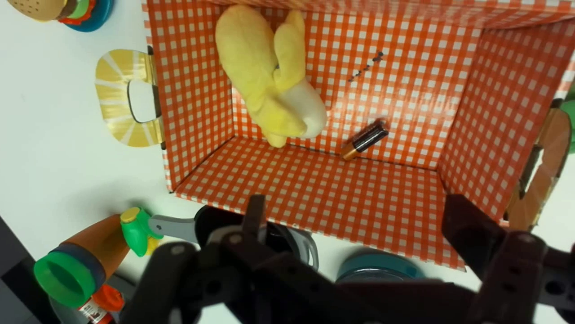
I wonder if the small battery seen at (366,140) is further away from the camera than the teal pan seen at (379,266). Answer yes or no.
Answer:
no
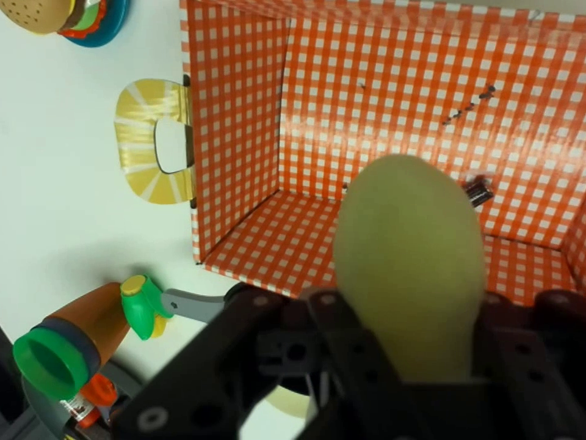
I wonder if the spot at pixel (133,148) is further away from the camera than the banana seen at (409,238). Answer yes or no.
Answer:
yes
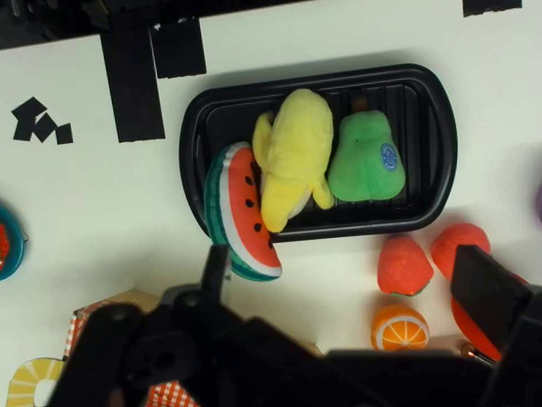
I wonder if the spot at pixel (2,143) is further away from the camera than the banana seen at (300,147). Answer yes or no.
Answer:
yes
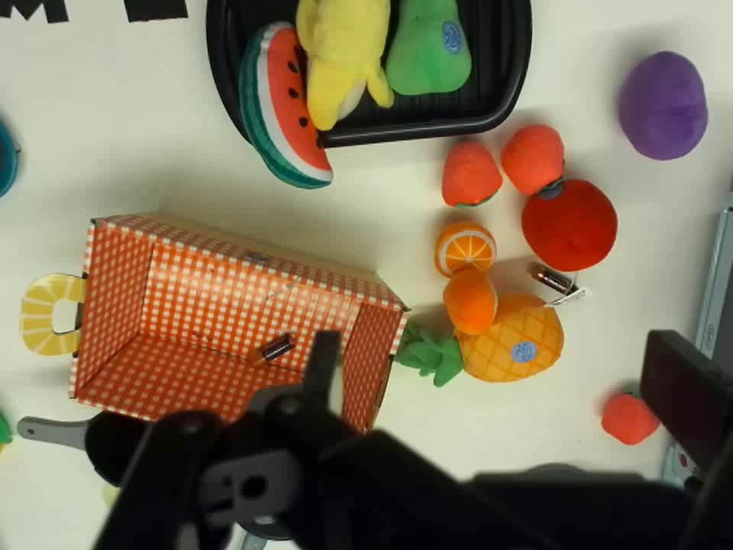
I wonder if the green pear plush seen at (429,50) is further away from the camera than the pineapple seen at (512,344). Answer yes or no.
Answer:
no
